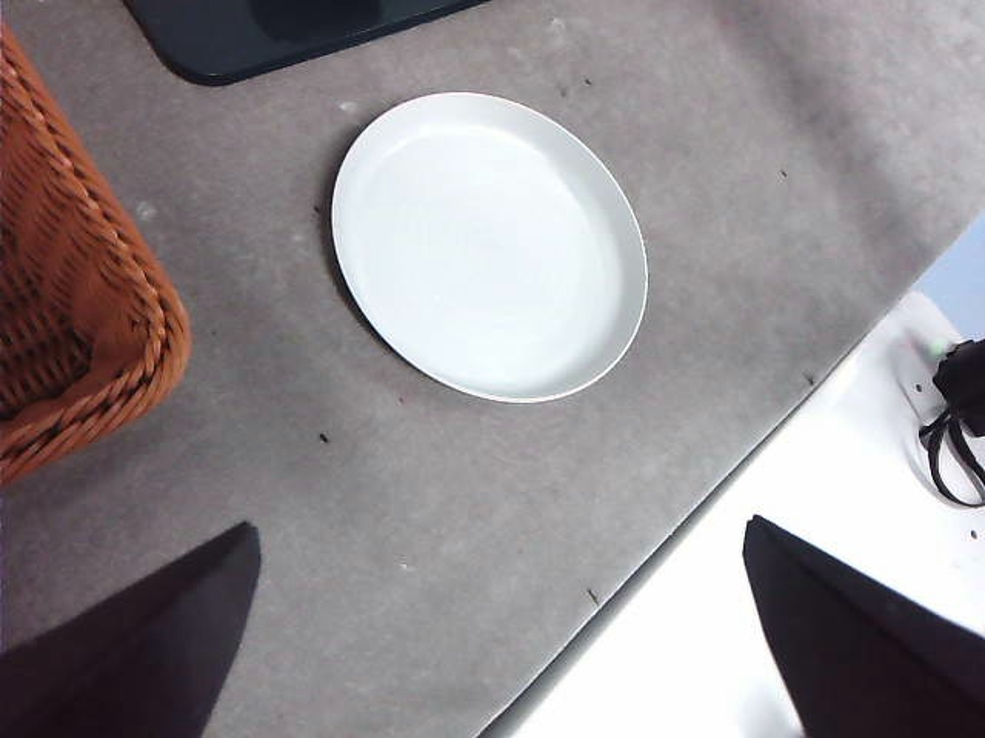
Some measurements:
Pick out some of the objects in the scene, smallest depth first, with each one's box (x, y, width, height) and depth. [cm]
brown wicker basket: [0, 26, 191, 458], 28.9 cm
white plate: [332, 94, 314, 309], 39.8 cm

